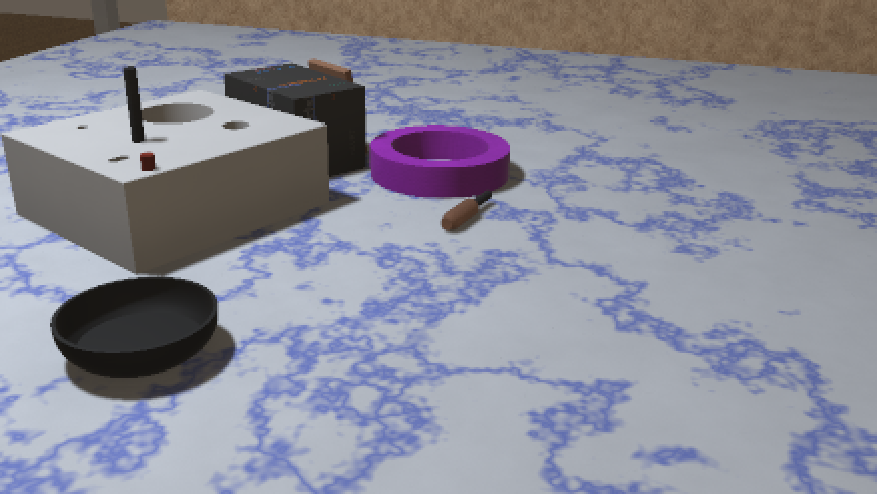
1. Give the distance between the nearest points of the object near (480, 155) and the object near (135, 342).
221 mm
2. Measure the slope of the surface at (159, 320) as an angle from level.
2 degrees
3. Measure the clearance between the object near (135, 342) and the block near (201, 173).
51 mm
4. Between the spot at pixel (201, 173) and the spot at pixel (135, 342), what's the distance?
135 mm
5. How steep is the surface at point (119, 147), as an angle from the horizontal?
1 degree
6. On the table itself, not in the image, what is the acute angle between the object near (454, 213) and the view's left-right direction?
62 degrees
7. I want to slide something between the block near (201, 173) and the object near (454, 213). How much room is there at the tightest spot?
92 mm
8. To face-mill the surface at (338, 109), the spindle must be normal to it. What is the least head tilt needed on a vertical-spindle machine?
90 degrees
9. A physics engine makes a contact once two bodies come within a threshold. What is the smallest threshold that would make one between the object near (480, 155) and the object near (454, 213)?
14 mm
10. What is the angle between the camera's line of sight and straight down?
66 degrees
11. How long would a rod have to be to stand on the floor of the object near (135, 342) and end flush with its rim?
17 mm
